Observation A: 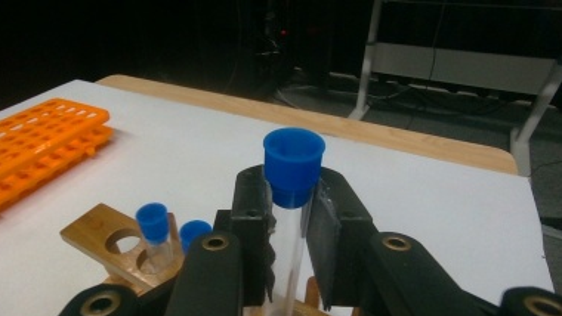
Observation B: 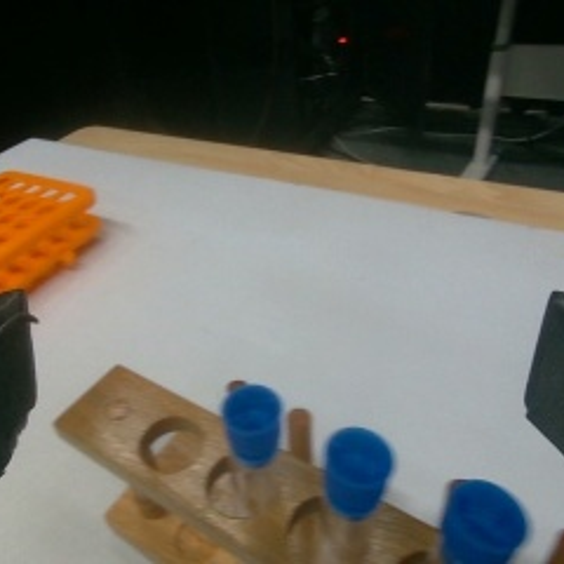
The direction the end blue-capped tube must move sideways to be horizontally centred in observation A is right.
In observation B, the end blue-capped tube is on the right.
